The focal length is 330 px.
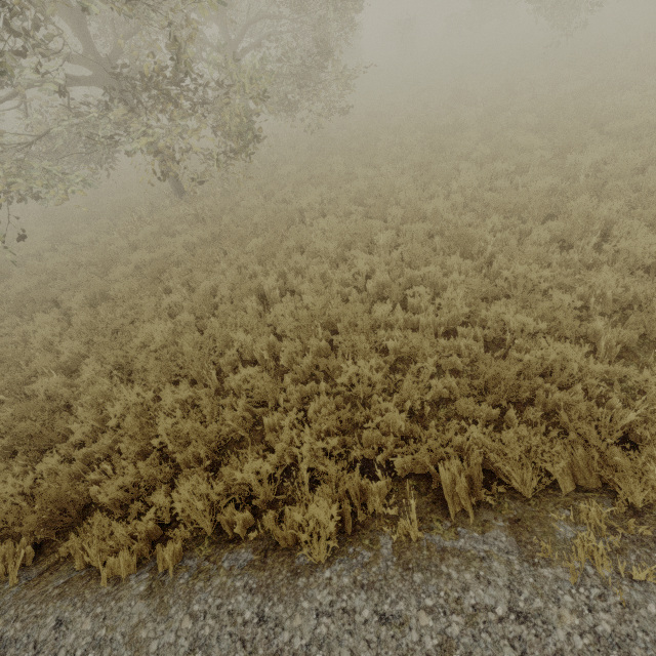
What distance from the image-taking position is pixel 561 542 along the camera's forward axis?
2.74 metres

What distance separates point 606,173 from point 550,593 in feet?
25.8

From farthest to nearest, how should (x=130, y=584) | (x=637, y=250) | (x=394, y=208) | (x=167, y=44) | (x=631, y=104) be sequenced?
(x=631, y=104) > (x=394, y=208) > (x=167, y=44) > (x=637, y=250) > (x=130, y=584)

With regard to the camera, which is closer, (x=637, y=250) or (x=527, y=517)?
(x=527, y=517)

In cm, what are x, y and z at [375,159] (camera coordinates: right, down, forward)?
(152, -539, 1048)

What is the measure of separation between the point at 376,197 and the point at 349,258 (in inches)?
120

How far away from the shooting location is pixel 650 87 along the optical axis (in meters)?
10.2

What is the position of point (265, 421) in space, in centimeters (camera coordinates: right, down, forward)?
(-83, 125, 438)

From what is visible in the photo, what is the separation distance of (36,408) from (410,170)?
10137 mm

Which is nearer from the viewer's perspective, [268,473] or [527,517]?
[527,517]

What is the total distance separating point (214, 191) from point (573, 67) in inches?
588

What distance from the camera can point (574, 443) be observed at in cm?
332

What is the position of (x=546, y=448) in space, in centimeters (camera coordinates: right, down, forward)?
(213, 117, 319)

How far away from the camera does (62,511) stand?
13.6 ft

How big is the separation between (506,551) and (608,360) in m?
2.78

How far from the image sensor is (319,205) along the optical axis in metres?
9.39

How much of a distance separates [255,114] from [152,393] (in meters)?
7.86

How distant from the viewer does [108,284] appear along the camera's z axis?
8203 millimetres

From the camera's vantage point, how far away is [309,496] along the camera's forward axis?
145 inches

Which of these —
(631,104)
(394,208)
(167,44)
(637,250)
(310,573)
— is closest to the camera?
(310,573)

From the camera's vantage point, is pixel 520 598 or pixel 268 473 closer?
pixel 520 598

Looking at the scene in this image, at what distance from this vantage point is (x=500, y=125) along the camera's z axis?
430 inches

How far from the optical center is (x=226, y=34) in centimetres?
1323
